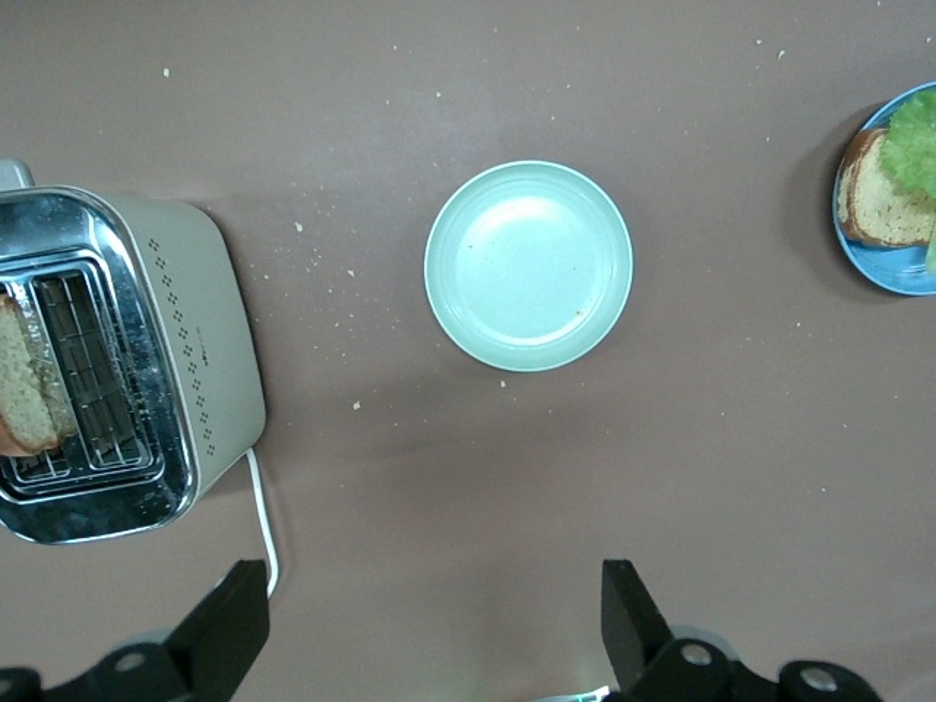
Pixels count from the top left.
To line the hand up with the toaster @ (x=122, y=281), how far left or right, and how far up or down (cm)? No need to be exact. -> 22 left, then 9 up
find the forward offset of the toaster @ (x=122, y=281) from the fingertips along the tool axis
(Unit: cm) No need to be exact. Number only. -> 22
